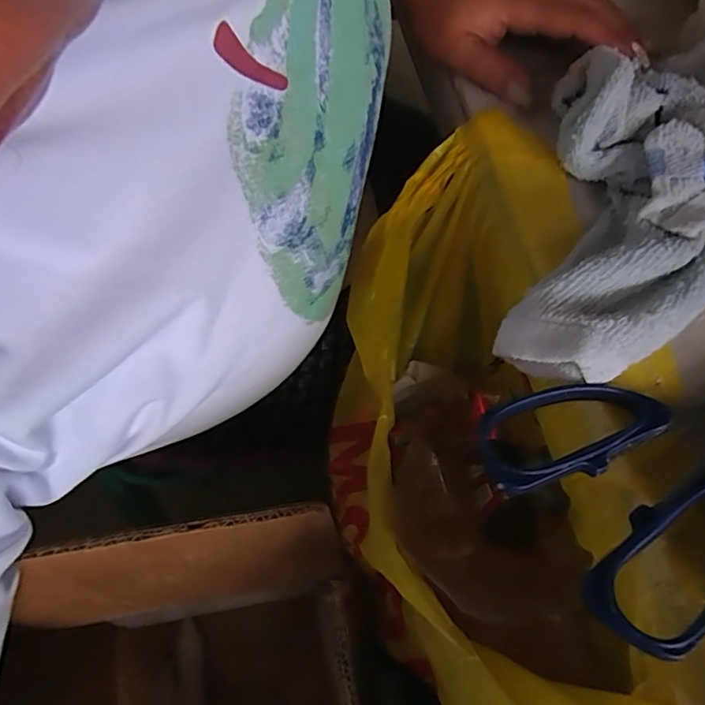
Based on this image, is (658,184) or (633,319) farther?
(658,184)

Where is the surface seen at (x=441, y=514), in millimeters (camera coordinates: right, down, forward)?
(54, 99, 317)

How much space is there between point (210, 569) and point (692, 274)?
0.298 m

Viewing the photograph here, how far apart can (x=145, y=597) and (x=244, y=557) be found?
8.6 centimetres

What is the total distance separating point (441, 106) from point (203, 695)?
1.866ft

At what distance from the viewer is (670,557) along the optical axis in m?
0.179

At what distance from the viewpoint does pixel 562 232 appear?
265 millimetres

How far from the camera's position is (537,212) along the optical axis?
0.276 metres

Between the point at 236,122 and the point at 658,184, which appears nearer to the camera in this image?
the point at 236,122

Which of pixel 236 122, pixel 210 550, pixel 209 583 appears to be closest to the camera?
pixel 236 122

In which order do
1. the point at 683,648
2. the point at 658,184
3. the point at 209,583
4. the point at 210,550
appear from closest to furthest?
1. the point at 683,648
2. the point at 658,184
3. the point at 210,550
4. the point at 209,583

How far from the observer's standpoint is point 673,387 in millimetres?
213

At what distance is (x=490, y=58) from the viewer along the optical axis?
1.051ft

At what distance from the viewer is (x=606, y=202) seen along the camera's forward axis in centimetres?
27.3

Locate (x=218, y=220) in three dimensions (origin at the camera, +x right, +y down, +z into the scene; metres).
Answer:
(-0.049, -0.048, 0.206)

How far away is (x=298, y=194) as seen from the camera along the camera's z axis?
23.2 cm

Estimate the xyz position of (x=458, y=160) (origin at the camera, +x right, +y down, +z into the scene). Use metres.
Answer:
(0.064, -0.114, 0.323)

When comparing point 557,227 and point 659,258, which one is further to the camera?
point 557,227

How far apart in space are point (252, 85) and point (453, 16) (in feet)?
0.572

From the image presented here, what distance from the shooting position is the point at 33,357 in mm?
172

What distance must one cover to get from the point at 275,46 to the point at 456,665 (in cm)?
27.0

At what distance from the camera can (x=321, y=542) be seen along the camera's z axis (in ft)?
1.005

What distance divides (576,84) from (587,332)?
0.594 ft
